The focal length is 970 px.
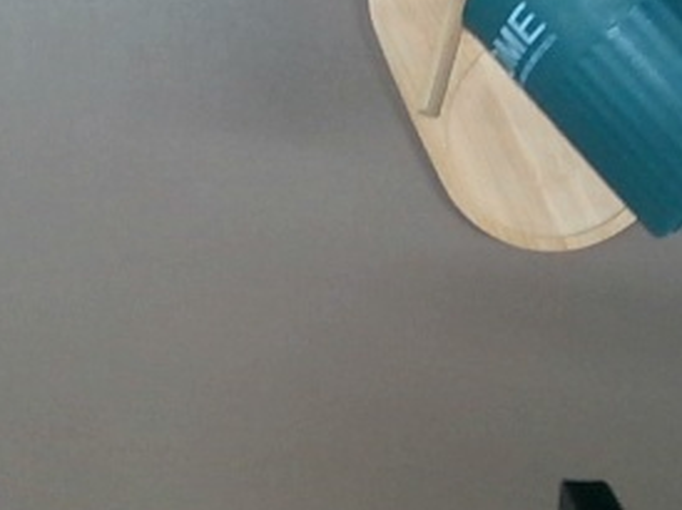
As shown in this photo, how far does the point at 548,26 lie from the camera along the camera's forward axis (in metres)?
0.29

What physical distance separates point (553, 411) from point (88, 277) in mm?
289

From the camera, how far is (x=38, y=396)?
0.60 m

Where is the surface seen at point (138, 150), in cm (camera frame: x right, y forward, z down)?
(-11.9, 56.1, -6.2)

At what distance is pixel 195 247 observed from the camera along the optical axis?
572 millimetres

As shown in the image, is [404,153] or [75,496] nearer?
[404,153]

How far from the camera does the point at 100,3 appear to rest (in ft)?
1.78

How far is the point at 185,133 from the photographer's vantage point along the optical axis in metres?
0.56

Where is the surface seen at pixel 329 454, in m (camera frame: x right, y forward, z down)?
(-0.007, 0.597, 0.119)

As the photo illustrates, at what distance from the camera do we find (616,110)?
285 mm

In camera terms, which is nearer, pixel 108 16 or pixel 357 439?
pixel 108 16

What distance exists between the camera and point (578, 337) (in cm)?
57.4

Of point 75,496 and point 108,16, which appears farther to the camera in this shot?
point 75,496

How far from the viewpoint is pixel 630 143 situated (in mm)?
287

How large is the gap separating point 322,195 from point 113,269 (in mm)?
133

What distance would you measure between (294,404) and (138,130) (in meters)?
0.19

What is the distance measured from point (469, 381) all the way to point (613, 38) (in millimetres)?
336

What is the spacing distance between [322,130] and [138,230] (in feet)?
0.41

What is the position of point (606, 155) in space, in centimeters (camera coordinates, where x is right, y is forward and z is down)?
(8.2, 29.9, -3.1)

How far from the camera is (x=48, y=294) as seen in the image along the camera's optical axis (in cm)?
58.3

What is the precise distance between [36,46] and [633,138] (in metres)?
0.38
